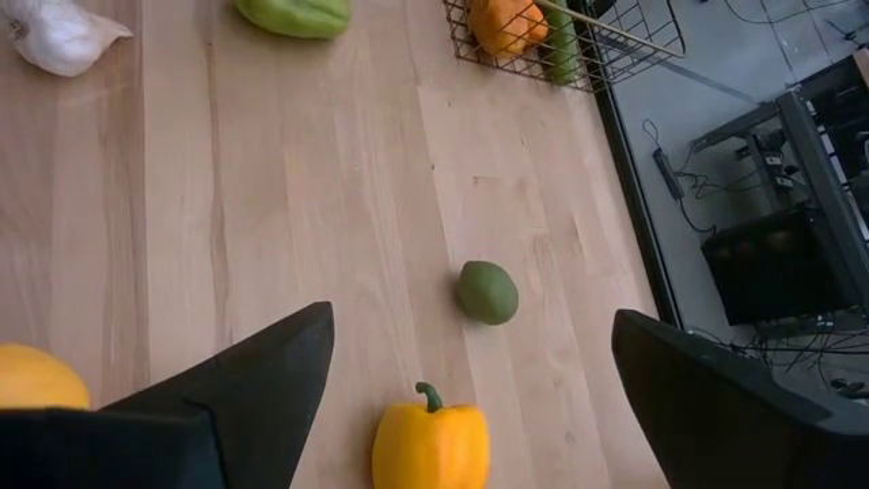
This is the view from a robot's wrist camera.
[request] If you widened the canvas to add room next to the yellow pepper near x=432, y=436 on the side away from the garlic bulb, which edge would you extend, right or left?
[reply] right
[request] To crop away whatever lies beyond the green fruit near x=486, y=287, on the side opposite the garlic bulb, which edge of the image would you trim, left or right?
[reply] right
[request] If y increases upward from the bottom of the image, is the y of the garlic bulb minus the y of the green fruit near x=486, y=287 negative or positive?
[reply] positive
